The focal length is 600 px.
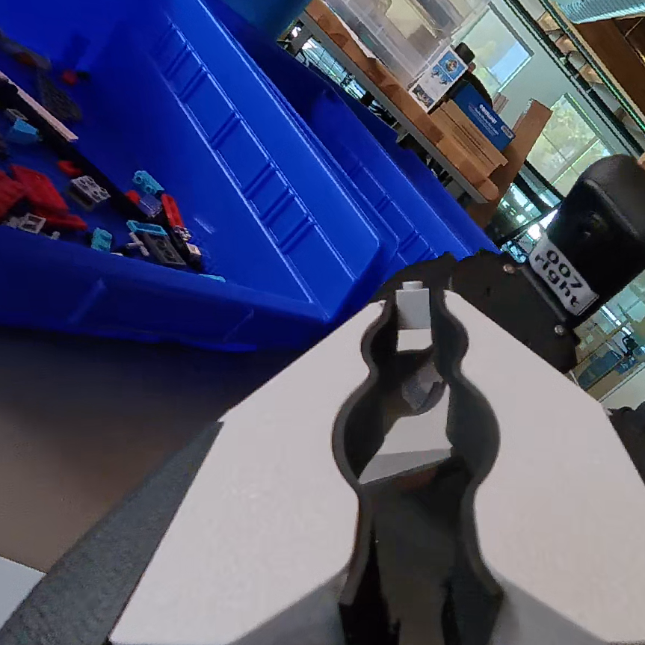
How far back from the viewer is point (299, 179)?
366 mm

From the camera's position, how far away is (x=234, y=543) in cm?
7.6

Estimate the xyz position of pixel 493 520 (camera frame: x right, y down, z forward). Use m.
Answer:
(0.023, 0.026, 0.074)

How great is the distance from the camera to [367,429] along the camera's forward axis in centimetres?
10.4

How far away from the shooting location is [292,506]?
8.0cm

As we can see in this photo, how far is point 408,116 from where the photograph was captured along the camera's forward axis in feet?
5.267

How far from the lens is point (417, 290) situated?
0.456 feet

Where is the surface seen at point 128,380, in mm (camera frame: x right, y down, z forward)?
(-80, 27, 278)

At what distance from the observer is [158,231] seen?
37.5 cm

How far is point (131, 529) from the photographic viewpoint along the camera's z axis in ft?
0.264

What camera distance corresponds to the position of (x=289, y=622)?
0.215 ft
